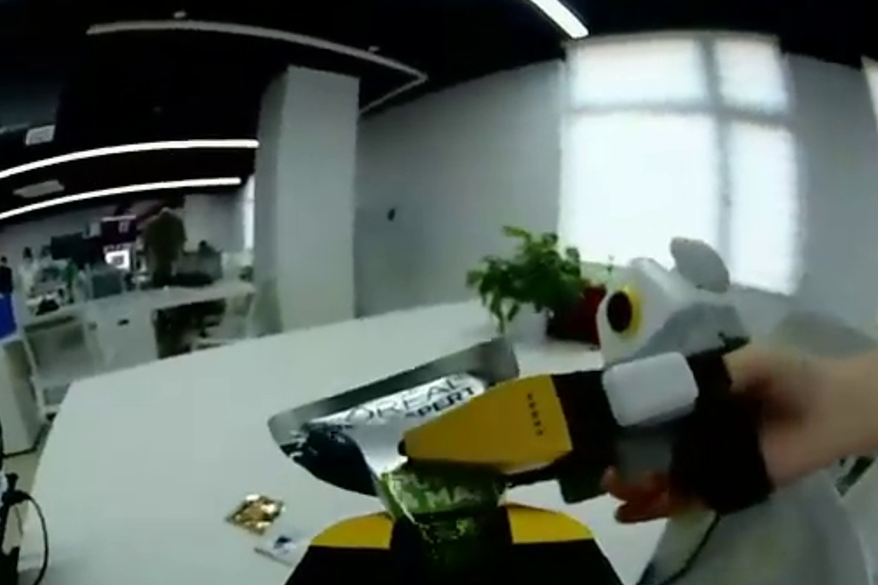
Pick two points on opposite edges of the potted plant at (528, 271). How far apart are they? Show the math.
True span ~ 36.8 cm
Opposite edges: (475, 290), (577, 255)
Apparent span = sqrt((577 - 475)**2 + (290 - 255)**2) = 108 px
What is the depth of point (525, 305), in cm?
111.4
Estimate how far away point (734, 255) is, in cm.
175.8
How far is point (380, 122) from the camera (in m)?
3.498
